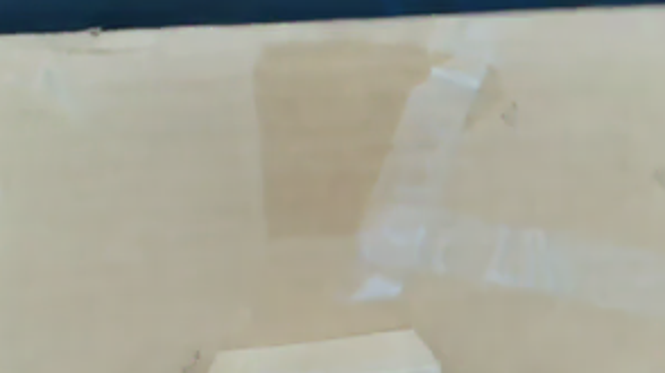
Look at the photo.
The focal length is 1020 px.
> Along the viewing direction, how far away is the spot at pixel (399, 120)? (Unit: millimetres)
about 309 millimetres
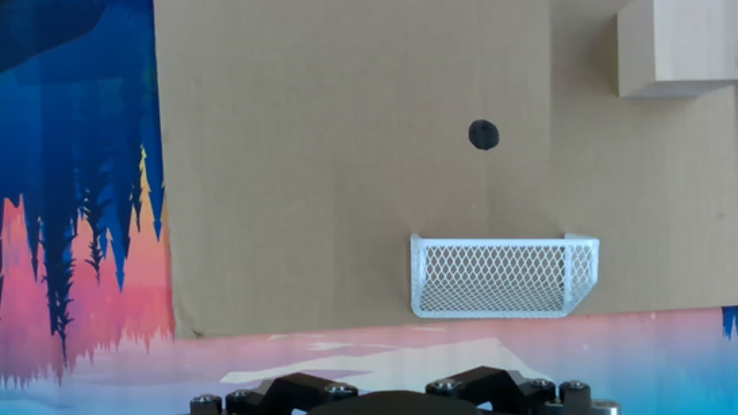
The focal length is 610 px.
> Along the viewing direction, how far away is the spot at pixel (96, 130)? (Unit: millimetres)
about 449 millimetres
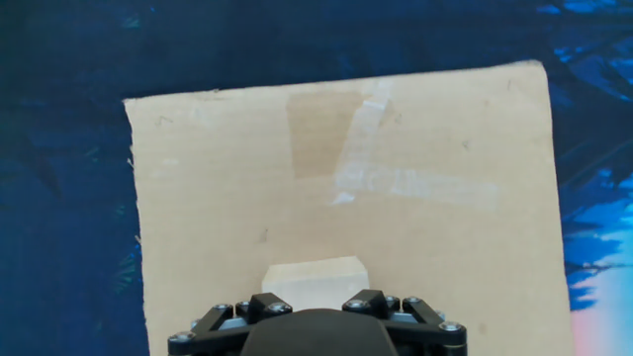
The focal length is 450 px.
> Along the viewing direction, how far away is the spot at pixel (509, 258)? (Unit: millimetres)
about 316 millimetres
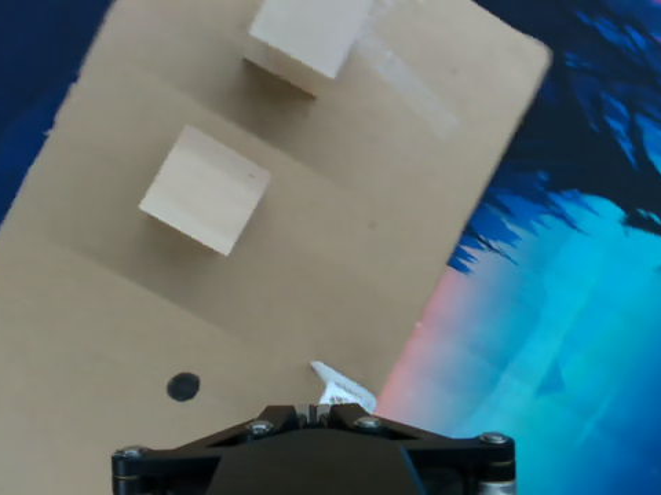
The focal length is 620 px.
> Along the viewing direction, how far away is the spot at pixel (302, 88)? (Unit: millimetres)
about 443 millimetres
